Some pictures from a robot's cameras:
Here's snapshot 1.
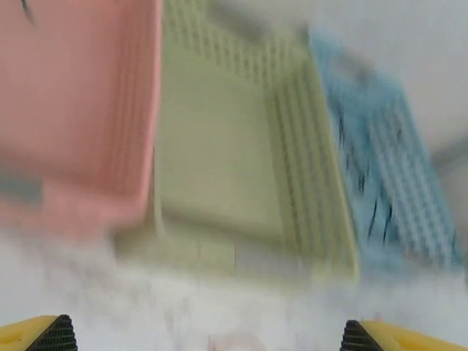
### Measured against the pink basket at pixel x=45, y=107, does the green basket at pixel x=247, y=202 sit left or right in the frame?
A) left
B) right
B

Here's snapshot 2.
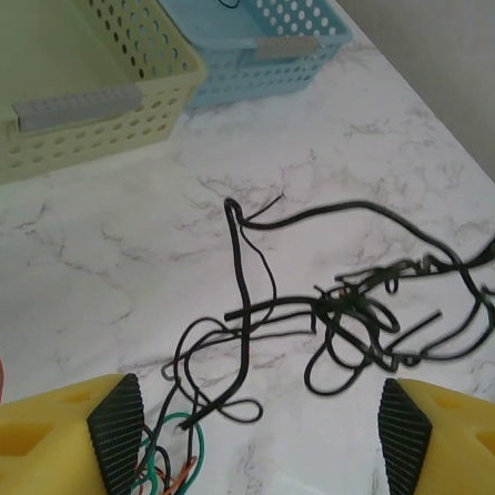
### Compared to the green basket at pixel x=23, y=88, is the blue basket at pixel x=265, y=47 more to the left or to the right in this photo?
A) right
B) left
A

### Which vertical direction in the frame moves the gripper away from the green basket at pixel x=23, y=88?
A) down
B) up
A

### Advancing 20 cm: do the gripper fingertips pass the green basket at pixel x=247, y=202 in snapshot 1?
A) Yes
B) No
B

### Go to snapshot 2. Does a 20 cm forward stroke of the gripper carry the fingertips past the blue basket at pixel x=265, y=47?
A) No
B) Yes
A

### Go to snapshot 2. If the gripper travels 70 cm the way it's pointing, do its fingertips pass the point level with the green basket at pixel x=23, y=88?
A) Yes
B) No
A

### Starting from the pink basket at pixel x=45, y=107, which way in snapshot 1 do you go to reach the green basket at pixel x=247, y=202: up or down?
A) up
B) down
B

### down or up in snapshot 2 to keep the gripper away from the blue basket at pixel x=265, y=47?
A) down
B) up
A

